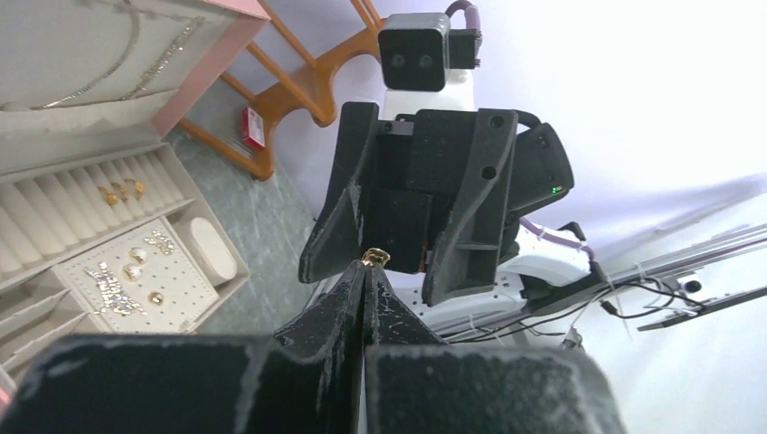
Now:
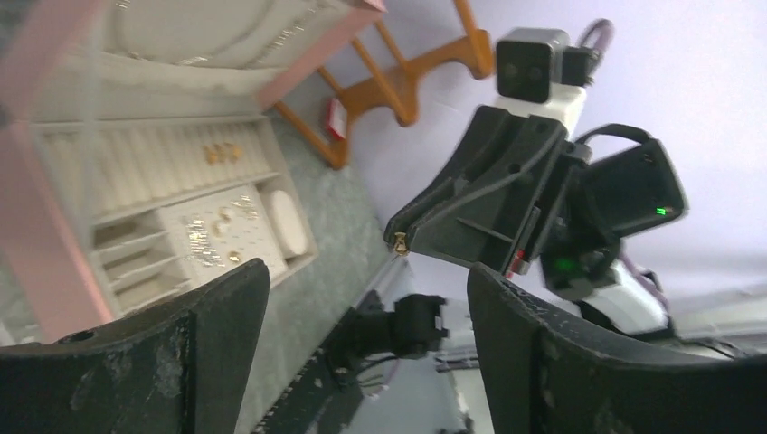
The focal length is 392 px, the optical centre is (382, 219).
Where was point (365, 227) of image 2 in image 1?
[304, 232]
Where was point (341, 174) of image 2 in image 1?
[269, 184]
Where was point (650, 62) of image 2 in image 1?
[545, 31]
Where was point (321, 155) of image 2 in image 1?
[244, 168]
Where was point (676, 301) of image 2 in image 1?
[603, 248]
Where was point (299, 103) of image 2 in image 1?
[209, 118]
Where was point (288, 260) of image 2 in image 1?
[218, 287]
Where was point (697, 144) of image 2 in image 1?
[598, 101]
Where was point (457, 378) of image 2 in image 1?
hidden
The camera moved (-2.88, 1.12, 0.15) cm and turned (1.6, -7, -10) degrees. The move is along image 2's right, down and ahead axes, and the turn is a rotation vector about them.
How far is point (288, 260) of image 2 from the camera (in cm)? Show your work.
Match in image 1: (218, 287)
Lens distortion: small
Corrected for the turn = (218, 287) rotated by (-1.6, 7, 10) degrees = (261, 271)
Shift in x = 261 - 288 = -27 px
Pixels from centre = 261 - 382 = -121 px
Depth = (focal length · move right - pixels from centre · move ahead) / shift = (392 · (-2.88) - (-121) · 0.15) / (-27) = (-1128.96 - (-18.15)) / (-27) = -1110.81 / (-27) = 41.1 cm
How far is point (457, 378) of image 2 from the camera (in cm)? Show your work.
Match in image 1: hidden, so can't triangulate
Depth by eye ≈ 100.5 cm
